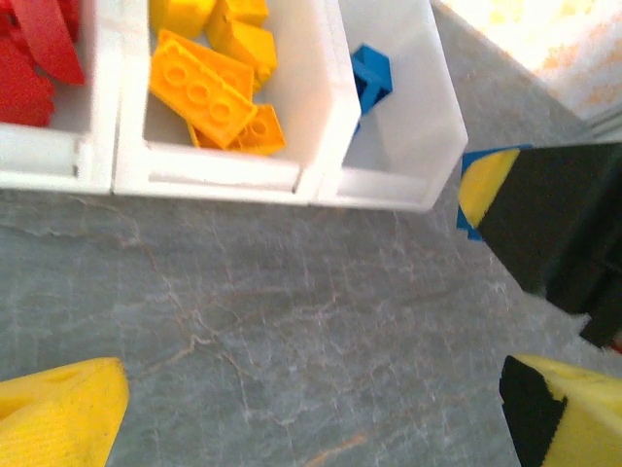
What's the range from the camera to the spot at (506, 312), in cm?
38.8 cm.

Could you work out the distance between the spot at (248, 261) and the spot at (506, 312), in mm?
285 mm.

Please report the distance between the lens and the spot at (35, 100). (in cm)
18.3 cm.

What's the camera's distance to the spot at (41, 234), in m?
0.194 m.

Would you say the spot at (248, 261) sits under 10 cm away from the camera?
Nope.

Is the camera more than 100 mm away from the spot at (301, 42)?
Yep.

